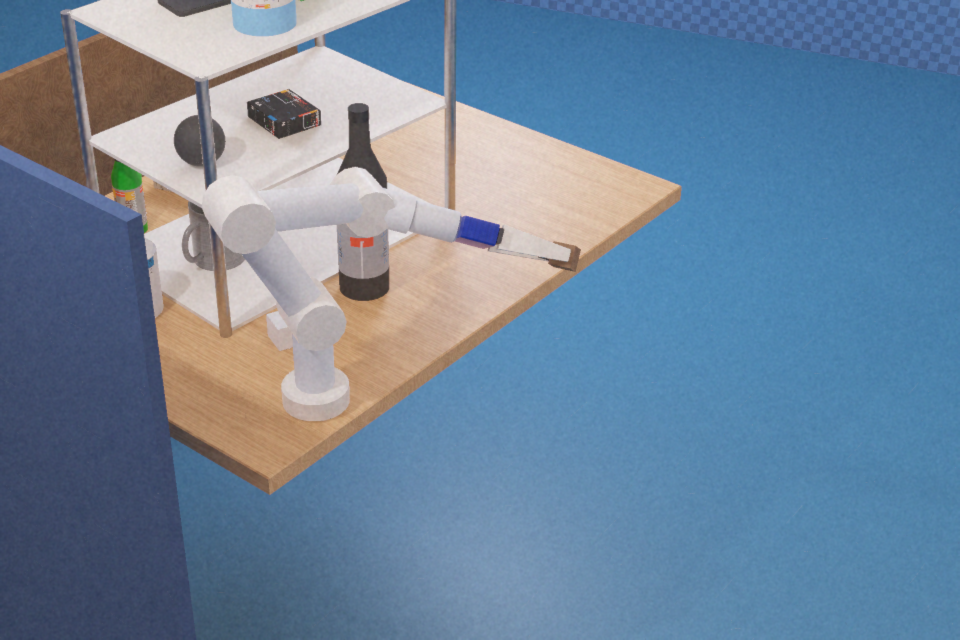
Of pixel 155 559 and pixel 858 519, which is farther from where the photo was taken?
pixel 858 519

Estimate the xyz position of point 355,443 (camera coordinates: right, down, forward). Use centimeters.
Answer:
(-25.7, 25.5, 319.7)

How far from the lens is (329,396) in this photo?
206.1 cm

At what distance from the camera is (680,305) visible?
11.917 ft

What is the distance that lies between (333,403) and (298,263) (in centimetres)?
21.1

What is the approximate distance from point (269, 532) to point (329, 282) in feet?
2.61

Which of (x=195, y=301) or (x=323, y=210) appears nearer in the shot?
(x=323, y=210)

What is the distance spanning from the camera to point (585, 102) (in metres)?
4.49

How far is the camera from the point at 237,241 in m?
1.87

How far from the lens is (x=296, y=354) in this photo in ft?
6.69

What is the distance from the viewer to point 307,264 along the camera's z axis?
2.38 meters

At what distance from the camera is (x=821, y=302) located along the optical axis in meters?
3.65

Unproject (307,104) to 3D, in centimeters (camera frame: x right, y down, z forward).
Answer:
(-25.9, -32.4, 232.8)

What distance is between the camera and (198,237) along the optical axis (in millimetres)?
2336

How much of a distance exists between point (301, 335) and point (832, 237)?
2.22m

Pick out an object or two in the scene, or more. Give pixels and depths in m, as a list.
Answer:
- block (279, 331): 2.184 m
- ball (191, 140): 2.172 m

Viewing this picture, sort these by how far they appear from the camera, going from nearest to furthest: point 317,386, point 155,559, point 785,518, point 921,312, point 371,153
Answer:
point 155,559, point 317,386, point 371,153, point 785,518, point 921,312

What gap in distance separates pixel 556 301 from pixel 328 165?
3.655ft
